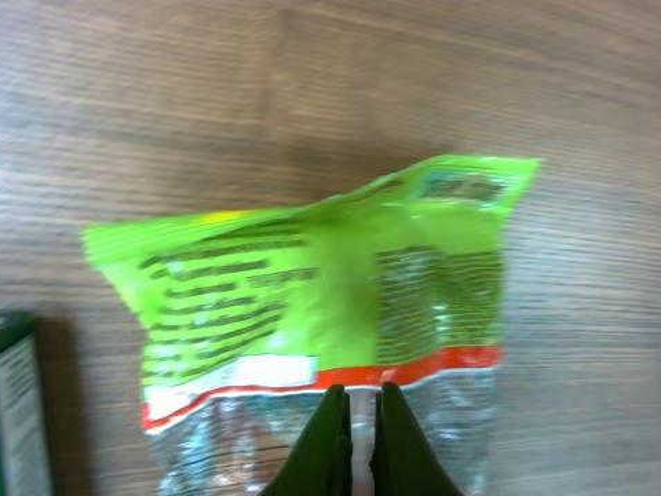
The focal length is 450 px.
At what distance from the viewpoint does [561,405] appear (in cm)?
20.5

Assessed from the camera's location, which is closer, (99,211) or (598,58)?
(99,211)

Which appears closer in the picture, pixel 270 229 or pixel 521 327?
pixel 270 229

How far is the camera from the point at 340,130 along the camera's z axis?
0.524 ft

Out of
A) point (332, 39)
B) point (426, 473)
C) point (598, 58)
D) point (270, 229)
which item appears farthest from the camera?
point (598, 58)

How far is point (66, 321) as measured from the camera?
14.4cm

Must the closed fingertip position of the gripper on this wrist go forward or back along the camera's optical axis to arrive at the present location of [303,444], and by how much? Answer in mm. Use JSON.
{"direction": "back", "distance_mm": 27}

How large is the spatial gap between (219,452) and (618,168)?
0.668 ft

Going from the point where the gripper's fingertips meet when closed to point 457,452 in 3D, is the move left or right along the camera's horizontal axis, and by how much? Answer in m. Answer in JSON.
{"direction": "right", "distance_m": 0.044}

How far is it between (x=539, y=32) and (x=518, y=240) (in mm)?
86

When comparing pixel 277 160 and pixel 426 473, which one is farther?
pixel 277 160

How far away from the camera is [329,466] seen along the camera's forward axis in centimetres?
6.2

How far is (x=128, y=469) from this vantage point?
6.08 inches

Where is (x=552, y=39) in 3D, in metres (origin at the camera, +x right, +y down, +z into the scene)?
(0.093, -0.087, 0.179)

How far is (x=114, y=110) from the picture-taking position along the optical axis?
0.140 meters

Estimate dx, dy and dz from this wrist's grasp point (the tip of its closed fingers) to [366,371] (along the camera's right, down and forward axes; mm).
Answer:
(5, 5, 48)

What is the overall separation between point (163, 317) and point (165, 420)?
0.032 meters

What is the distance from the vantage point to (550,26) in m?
0.178

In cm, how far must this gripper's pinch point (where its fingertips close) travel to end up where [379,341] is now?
4.8

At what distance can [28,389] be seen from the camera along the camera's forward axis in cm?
13.2

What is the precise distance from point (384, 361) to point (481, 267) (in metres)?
0.050

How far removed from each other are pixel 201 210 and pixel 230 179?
0.045 ft

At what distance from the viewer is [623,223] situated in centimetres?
20.2

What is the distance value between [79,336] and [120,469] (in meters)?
0.048

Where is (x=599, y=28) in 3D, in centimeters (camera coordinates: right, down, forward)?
(11.7, -9.6, 18.4)

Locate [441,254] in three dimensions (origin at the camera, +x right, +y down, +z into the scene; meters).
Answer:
(0.038, 0.002, 0.152)

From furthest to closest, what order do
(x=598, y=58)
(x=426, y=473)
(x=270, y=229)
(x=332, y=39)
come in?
(x=598, y=58) → (x=332, y=39) → (x=270, y=229) → (x=426, y=473)
